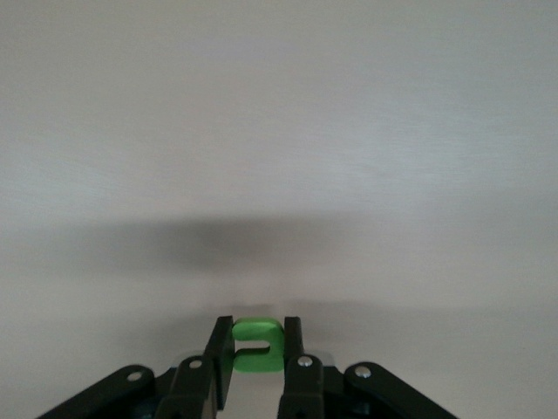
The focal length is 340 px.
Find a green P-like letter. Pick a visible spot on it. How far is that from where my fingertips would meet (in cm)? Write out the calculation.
Where the fingertips would meet: at (258, 333), depth ≈ 16.4 cm
Green P-like letter: at (258, 360), depth ≈ 15.2 cm
Forward = object depth − fingertip depth = 15.2 − 16.4 = -1.2 cm
Right of the fingertips ≈ 0.1 cm
Down from the fingertips ≈ 0.8 cm
Distance = √(forward² + right² + down²) = √((-1.2)² + 0.1² + 0.8²) = 1.4 cm
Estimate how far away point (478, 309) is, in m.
0.183
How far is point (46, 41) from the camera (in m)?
0.195
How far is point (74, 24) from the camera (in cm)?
19.4
